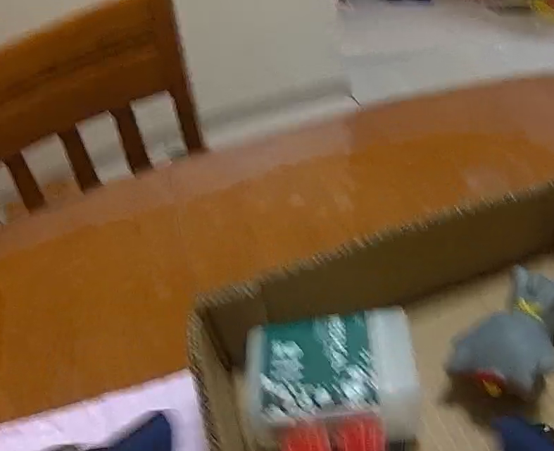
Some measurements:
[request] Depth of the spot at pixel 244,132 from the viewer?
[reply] That's 80.4 inches.
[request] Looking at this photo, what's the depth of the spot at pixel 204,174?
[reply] Its depth is about 19.1 inches.
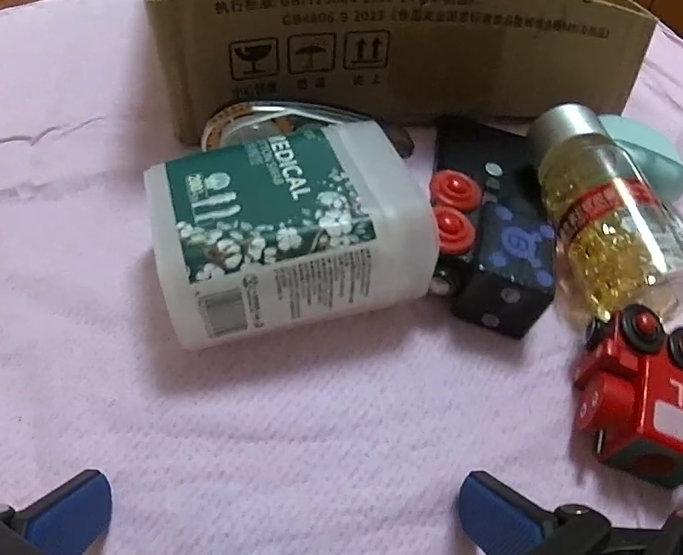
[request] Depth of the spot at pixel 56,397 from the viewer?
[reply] That's 5.9 inches.
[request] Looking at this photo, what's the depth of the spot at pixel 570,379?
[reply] Its depth is about 6.8 inches.
